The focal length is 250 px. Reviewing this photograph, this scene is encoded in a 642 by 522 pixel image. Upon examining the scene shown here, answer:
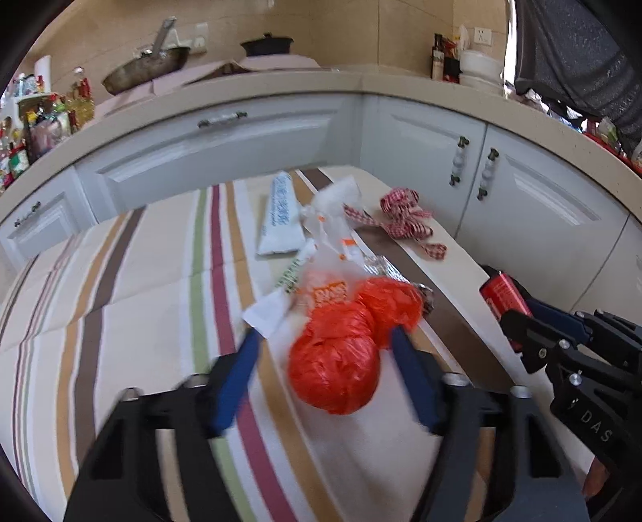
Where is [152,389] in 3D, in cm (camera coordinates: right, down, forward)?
(-11.5, 7.9, 12.0)

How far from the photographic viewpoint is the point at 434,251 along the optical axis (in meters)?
0.214

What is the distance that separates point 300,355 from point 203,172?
0.583 meters

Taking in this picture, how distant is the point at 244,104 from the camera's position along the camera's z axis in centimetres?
47.2

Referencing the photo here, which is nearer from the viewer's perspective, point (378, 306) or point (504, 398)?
point (504, 398)

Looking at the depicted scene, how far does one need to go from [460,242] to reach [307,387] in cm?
58.2

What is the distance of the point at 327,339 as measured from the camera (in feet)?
0.369

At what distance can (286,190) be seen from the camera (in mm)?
262

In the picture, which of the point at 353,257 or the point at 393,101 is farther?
the point at 393,101

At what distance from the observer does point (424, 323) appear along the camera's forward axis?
0.538 feet

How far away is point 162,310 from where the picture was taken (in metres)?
0.168

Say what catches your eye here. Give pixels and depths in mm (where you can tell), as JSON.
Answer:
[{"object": "striped tablecloth", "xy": [140, 301], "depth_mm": 173}, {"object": "clear printed bag", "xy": [329, 249]}, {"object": "white tube", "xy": [280, 217], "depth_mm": 234}, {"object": "red bottle", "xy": [501, 290], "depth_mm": 128}, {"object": "crumpled orange plastic bag", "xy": [337, 361], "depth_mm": 103}]

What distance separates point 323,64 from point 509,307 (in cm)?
117.6

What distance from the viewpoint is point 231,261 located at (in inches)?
8.34

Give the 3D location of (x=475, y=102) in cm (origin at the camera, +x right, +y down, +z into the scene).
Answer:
(29.7, -32.9, 33.0)

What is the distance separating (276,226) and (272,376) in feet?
0.461

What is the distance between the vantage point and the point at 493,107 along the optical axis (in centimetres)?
30.3
